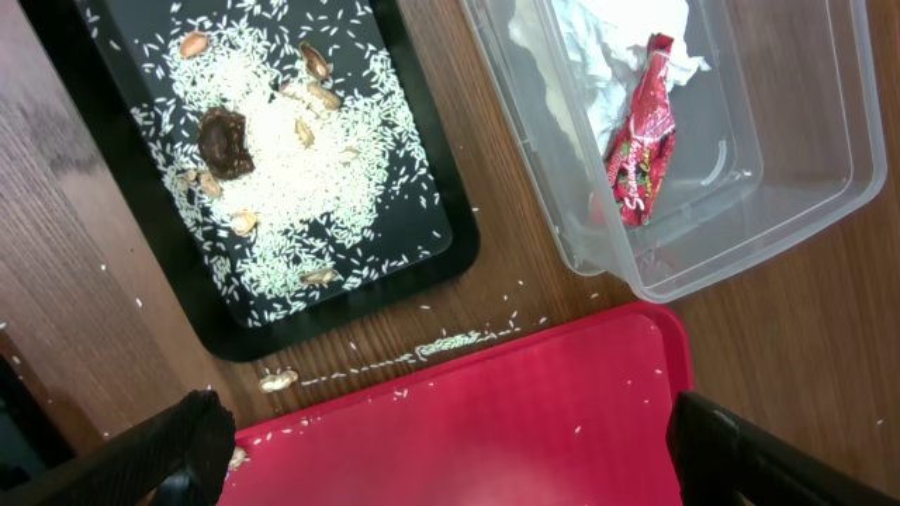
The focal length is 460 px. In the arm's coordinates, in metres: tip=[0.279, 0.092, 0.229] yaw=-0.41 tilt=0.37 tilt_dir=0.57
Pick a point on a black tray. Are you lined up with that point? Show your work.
Black tray: at (239, 343)
Where the gripper would land: (376, 251)
Offset right in the picture ≈ -0.094 m
Offset up in the picture ≈ -0.059 m
Picture right, in the arm's axes = (cos(yaw), sin(yaw)) = (cos(-0.41), sin(-0.41)) = (0.917, -0.399)
Picture up, in the arm's axes = (-sin(yaw), cos(yaw)) = (0.399, 0.917)
Move = offset right × picture right + offset up × picture up = -0.094 × (0.917, -0.399) + (-0.059) × (0.399, 0.917) = (-0.110, -0.017) m
Goal = tip + move = (0.279, 0.092) + (-0.110, -0.017) = (0.169, 0.075) m
Length of the move = √((-0.110)² + (-0.017)²) = 0.111 m
Lined up (within 0.02 m)? 0.111 ≥ 0.02, so no
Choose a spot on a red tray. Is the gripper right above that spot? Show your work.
Red tray: at (523, 426)
Where the gripper would land: (376, 251)
Offset right in the picture ≈ 0.118 m
Offset up in the picture ≈ -0.149 m
Picture right, in the arm's axes = (cos(yaw), sin(yaw)) = (cos(-0.41), sin(-0.41)) = (0.917, -0.399)
Picture up, in the arm's axes = (-sin(yaw), cos(yaw)) = (0.399, 0.917)
Move = offset right × picture right + offset up × picture up = 0.118 × (0.917, -0.399) + (-0.149) × (0.399, 0.917) = (0.049, -0.184) m
Goal = tip + move = (0.279, 0.092) + (0.049, -0.184) = (0.328, -0.092) m
Length of the move = √(0.049² + (-0.184)²) = 0.190 m
Lined up (within 0.02 m)? 0.190 ≥ 0.02, so no
